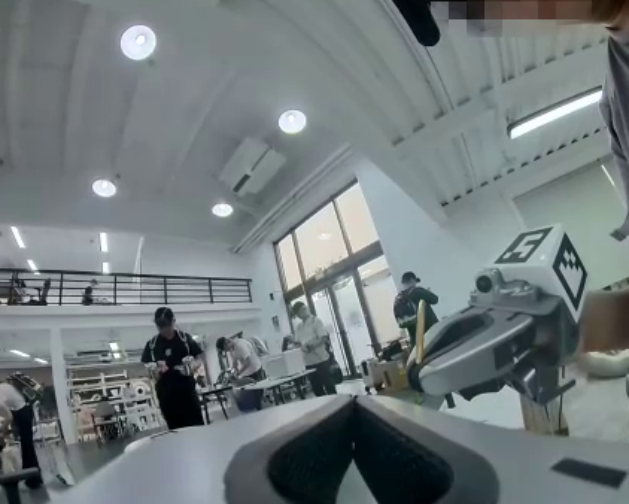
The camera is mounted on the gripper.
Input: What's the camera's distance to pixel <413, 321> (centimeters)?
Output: Somewhere near 256.9 centimeters.
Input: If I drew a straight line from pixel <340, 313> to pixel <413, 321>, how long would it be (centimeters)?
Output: About 271.3 centimeters, straight-line.
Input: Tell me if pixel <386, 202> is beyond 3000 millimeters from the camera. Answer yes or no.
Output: yes
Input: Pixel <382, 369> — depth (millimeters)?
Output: 3091 millimeters, roughly.
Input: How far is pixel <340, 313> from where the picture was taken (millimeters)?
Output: Approximately 5135 millimeters.
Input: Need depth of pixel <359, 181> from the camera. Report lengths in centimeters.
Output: Roughly 476.6 centimeters from the viewpoint.
